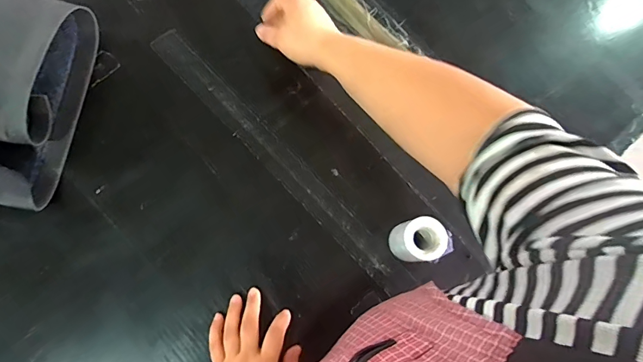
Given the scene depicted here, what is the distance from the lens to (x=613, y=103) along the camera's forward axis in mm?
660

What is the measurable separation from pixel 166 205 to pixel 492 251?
1.336ft

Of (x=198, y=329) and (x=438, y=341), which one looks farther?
(x=198, y=329)

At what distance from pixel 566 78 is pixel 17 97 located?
31.08 inches

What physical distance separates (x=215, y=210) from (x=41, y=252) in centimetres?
24.4

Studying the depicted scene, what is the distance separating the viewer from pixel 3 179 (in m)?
0.456

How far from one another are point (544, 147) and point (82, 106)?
57.3cm

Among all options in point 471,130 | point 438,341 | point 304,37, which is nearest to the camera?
point 438,341

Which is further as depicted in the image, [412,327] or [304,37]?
[304,37]

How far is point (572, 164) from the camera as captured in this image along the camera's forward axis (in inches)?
13.03

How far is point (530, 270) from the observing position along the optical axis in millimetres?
298

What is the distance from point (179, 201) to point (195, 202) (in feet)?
0.075

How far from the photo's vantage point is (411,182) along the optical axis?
0.588 meters

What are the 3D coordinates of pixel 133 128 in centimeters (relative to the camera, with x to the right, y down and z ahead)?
(-27.4, -7.6, 54.9)

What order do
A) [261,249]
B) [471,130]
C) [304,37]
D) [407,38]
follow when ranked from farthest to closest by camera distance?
[407,38] → [261,249] → [304,37] → [471,130]

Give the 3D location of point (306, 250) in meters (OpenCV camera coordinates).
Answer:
(-0.023, 0.098, 0.553)

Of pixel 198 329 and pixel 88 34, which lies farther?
pixel 88 34

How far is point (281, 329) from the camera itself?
1.619 feet

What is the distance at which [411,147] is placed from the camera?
0.469m

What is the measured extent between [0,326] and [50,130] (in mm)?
274

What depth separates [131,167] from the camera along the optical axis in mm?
534

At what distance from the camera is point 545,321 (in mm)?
255

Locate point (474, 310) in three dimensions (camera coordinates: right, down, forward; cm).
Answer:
(11.4, 9.8, 31.1)
